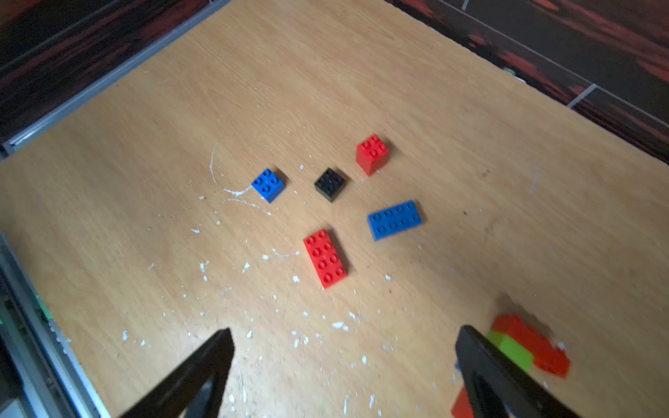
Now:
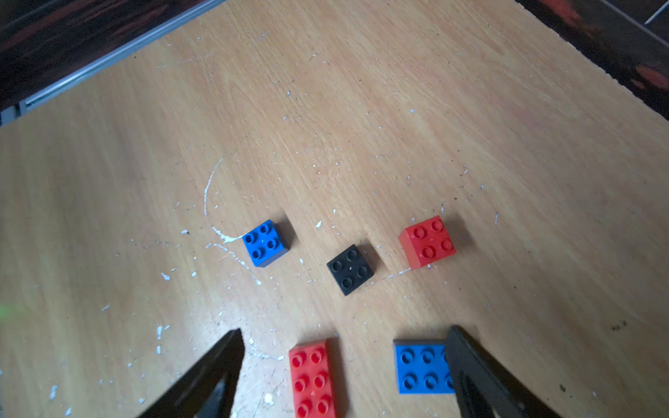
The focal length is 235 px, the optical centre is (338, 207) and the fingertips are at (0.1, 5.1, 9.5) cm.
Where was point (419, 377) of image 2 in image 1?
[385, 226]
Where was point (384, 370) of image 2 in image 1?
[365, 236]
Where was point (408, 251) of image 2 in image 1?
[363, 163]
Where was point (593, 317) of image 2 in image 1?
[473, 173]
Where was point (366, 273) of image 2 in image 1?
[340, 180]
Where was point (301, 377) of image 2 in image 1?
[315, 249]
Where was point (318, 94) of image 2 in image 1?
[279, 85]
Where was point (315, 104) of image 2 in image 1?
[279, 92]
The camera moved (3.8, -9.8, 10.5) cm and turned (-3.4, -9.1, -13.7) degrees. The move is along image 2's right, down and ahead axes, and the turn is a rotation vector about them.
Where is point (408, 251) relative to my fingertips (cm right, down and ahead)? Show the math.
Same point in image 1: (363, 163)
Lens distortion: small, but non-square pixels can throw off triangulation
Estimated depth ≈ 20.9 cm
Right of the camera ≈ 6.2 cm
Down from the camera ≈ 3.7 cm
Offset = (right, down, depth) - fingertips = (6.2, 3.7, 20.9) - (0.1, 5.1, 9.5) = (6.1, -1.4, 11.4) cm
Would the fingertips close on that exact spot? no
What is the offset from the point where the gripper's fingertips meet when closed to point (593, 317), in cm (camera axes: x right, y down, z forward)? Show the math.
Same point in image 1: (473, 173)
Lens distortion: small, but non-square pixels can throw off triangulation
Estimated depth ≈ 19.6 cm
Right of the camera ≈ 21.4 cm
Down from the camera ≈ 8.7 cm
Offset = (right, down, depth) - fingertips = (21.4, 8.7, 19.6) - (0.1, 5.1, 9.5) = (21.3, 3.6, 10.1) cm
Would the fingertips close on that exact spot? no
